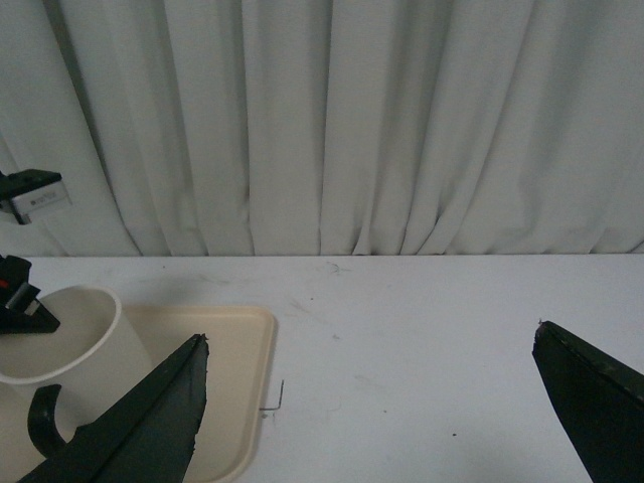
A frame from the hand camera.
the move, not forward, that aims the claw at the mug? 17.1 cm to the left, 14.1 cm down.
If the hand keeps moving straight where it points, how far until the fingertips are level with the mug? 13.0 cm.
